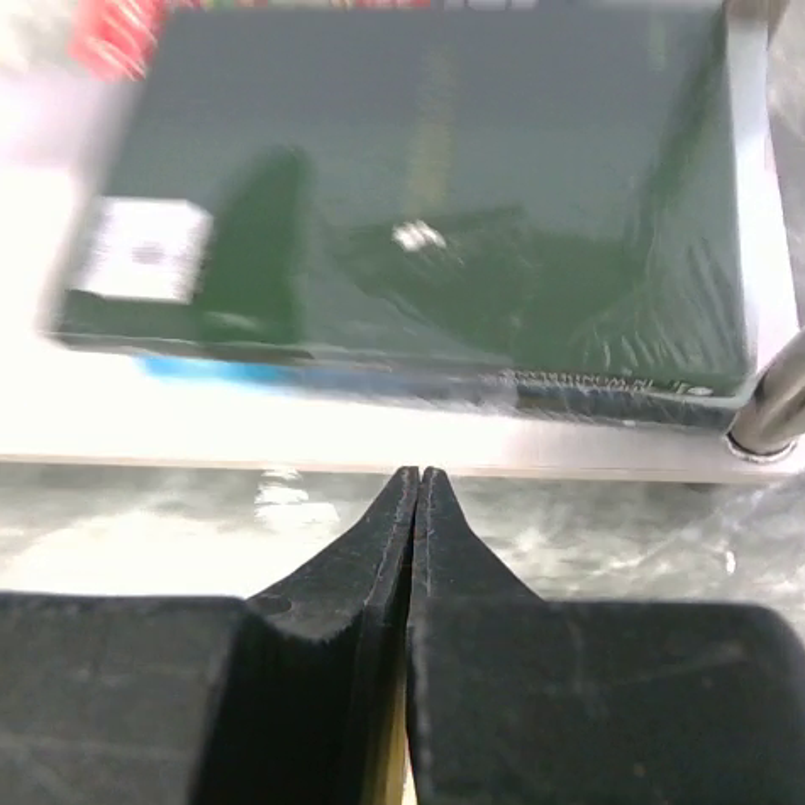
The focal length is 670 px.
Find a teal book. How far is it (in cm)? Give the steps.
Pixel: (427, 204)
Edges: (103, 182), (736, 217)
Size in pixels = √((736 − 103)² + (217 − 182)²) = 634 px
Physical size ≈ 20.9 cm
Depth = focal length × physical size / size in pixels = 670 × 20.9 / 634 = 22.1 cm
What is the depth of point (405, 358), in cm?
19.6
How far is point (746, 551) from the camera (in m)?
0.293
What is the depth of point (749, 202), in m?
0.224
